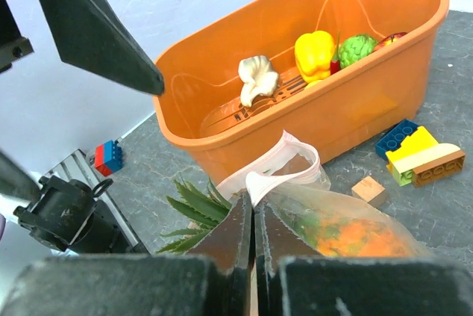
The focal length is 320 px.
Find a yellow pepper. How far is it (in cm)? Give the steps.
Location: (315, 46)
Edges: (296, 61), (333, 51)
Apparent size = √((333 − 296)² + (61 − 51)²) = 38 px
Real size ≈ 6.3 cm
Depth = focal length × real size ÷ apparent size = 320 × 6.3 ÷ 38 = 53.1 cm
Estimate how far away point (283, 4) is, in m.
0.55
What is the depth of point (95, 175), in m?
0.65
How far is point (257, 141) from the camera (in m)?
0.37
